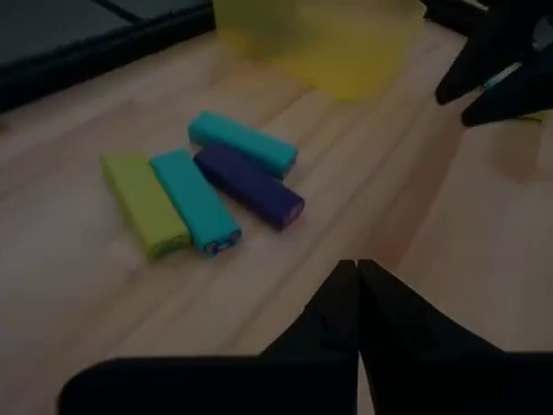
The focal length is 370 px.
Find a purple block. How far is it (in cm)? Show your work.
Pixel: (232, 172)
Edges: (201, 151), (296, 218)
Apparent size = sqrt((296 - 201)^2 + (218 - 151)^2) = 116 px
Actual size ≈ 7.8 cm
Depth = focal length * actual size / apparent size = 370 * 7.8 / 116 = 24.9 cm
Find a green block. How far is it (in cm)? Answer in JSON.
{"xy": [160, 228], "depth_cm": 20.3}
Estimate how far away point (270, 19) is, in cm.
32.6
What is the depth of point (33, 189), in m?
0.218
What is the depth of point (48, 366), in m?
0.162
